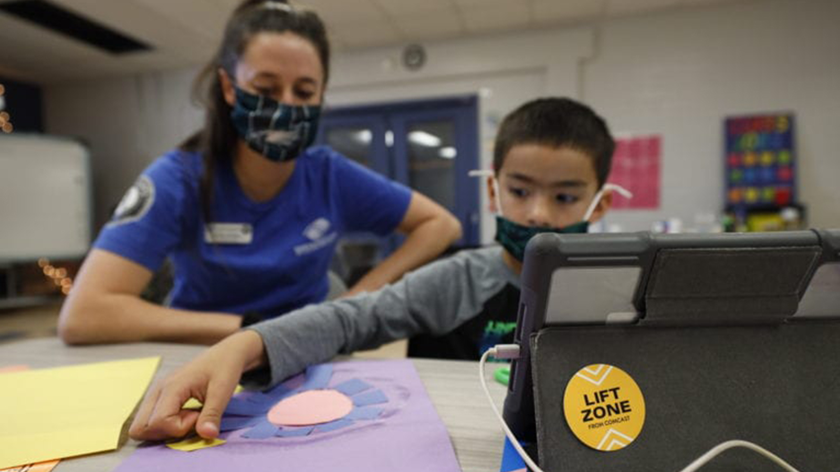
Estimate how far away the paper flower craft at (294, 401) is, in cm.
50.4
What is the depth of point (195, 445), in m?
0.438
